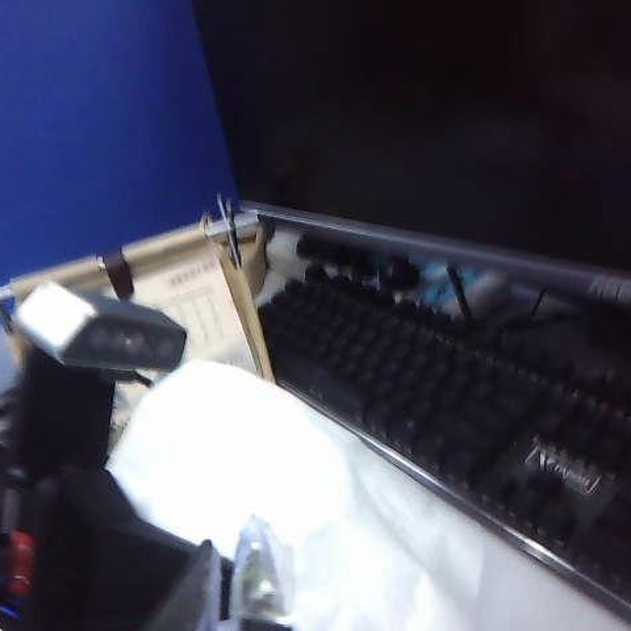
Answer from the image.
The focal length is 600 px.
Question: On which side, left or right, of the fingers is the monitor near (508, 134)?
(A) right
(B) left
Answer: (A)

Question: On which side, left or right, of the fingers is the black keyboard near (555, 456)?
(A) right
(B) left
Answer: (A)

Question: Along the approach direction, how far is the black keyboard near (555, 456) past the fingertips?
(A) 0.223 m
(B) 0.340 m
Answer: (A)

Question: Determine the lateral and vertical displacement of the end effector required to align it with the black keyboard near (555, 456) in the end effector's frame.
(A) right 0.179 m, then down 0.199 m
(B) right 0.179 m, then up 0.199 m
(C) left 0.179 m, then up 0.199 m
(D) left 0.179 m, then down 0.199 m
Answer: (A)

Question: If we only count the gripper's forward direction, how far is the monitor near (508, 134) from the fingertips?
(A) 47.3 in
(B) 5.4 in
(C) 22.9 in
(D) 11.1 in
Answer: (D)

